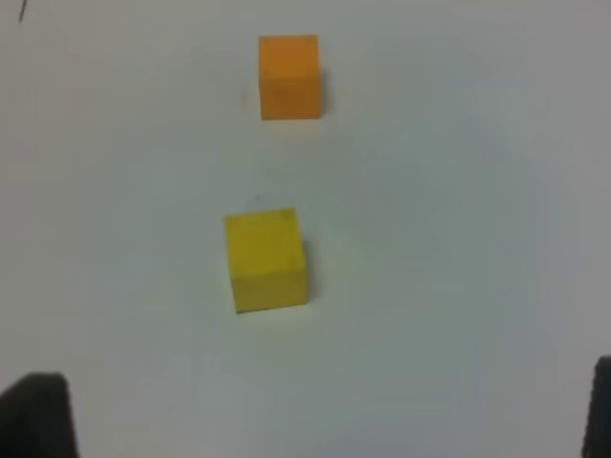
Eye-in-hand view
Tell me the distance from the camera to the yellow cube at (x=265, y=259). (in centimeters) Use a full sentence. From where the picture was taken, the yellow cube at (x=265, y=259) is about 38.2 centimetres away.
How much farther from the camera is the surface at (x=437, y=85) than the surface at (x=275, y=204) in centimeters? Use a full sentence. The depth of the surface at (x=437, y=85) exceeds that of the surface at (x=275, y=204) by 7.2 centimetres.
Range to the surface at (x=520, y=262) in centimeters? Use a full sentence. The distance between the camera and the surface at (x=520, y=262) comes out to 43.4 centimetres.
Tell me the distance from the camera to the surface at (x=242, y=193). (in centimeters) Tell me briefly. The depth of the surface at (x=242, y=193) is 46.2 centimetres.
For the surface at (x=94, y=338) and the orange cube at (x=289, y=78), whose distance to the camera is larger? Use a full sentence. Of the surface at (x=94, y=338) and the orange cube at (x=289, y=78), the one farther from the camera is the orange cube at (x=289, y=78).
How much further from the lens than the surface at (x=549, y=179) is the surface at (x=166, y=36) in centimeters? Use a full sentence. Subtracting the depth of the surface at (x=549, y=179) from that of the surface at (x=166, y=36) gives 8.4 centimetres.
how far away is the orange cube at (x=289, y=78) from the yellow cube at (x=265, y=259)
(in centimeters) Use a full sentence. From the yellow cube at (x=265, y=259) to the orange cube at (x=289, y=78) it is 14.3 centimetres.
